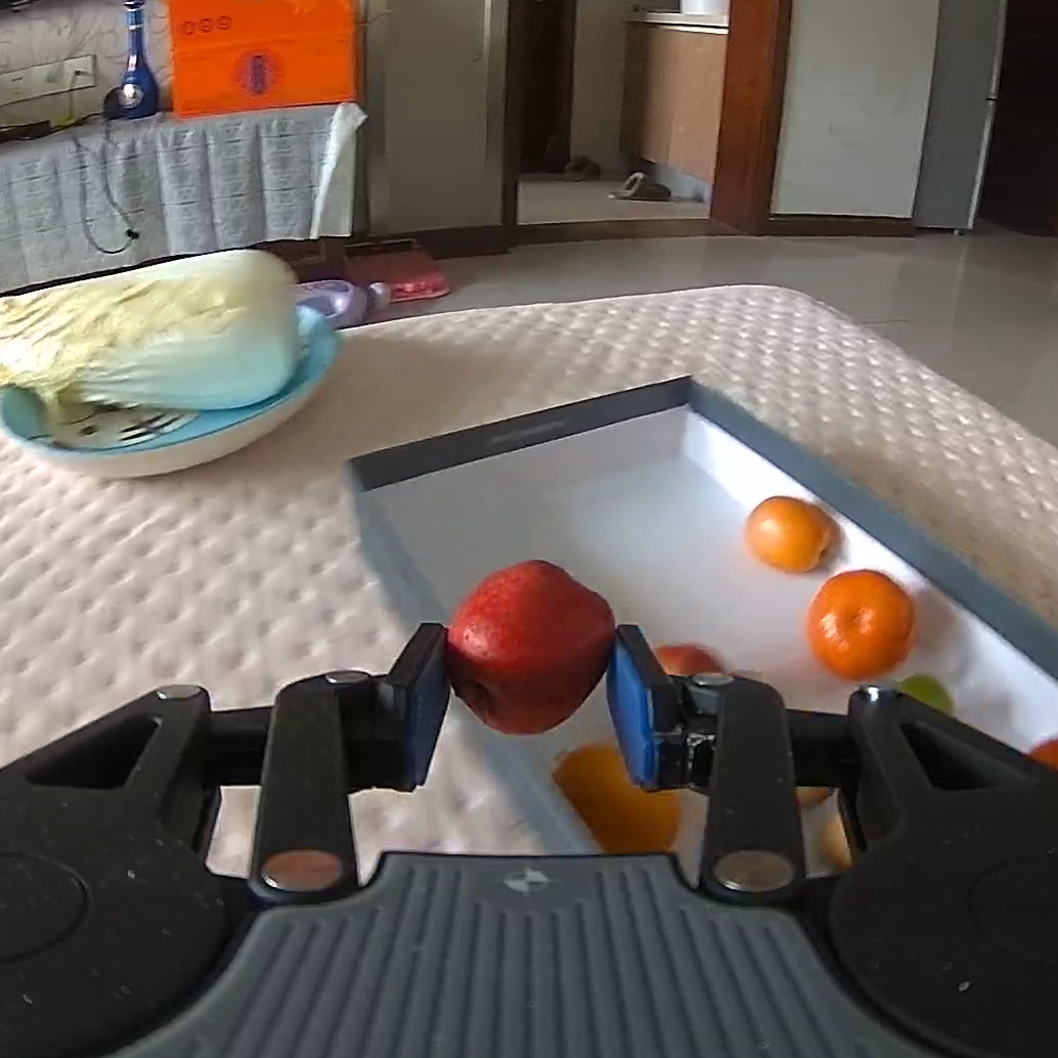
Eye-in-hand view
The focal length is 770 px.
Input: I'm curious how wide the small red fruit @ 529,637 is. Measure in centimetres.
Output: 2.9cm.
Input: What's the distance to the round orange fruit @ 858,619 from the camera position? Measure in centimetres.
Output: 23.7cm.
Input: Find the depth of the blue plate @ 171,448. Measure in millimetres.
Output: 327mm.
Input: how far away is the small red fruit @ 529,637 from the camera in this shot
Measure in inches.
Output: 5.3in.
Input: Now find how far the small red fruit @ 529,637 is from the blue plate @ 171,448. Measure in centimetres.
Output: 25.6cm.
